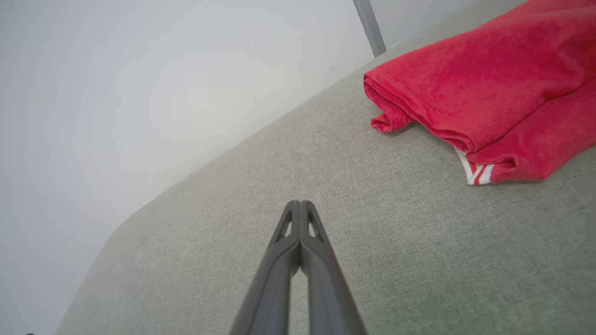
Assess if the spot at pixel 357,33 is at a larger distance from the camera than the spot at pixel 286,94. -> No.
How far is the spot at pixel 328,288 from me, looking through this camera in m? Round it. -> ~0.06 m.
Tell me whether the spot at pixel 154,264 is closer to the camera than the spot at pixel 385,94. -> No.
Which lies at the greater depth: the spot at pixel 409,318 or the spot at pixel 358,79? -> The spot at pixel 358,79.
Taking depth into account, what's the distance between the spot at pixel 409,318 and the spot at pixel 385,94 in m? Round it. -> ~0.20 m.
